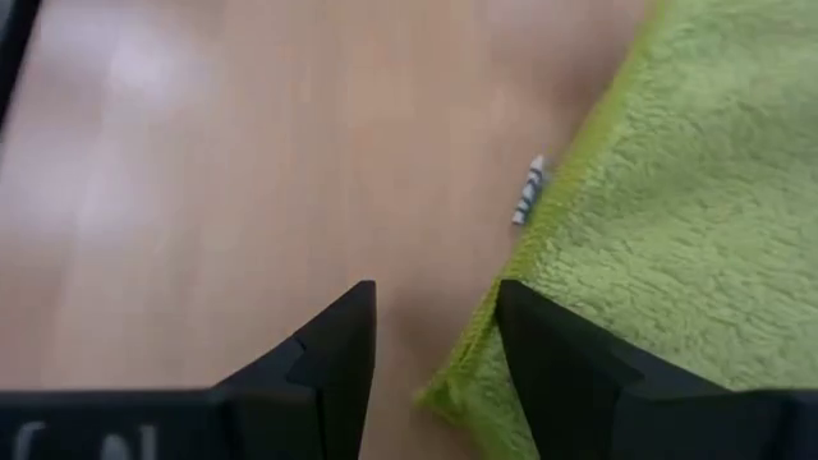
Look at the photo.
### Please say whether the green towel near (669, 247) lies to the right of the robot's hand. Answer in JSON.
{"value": true}

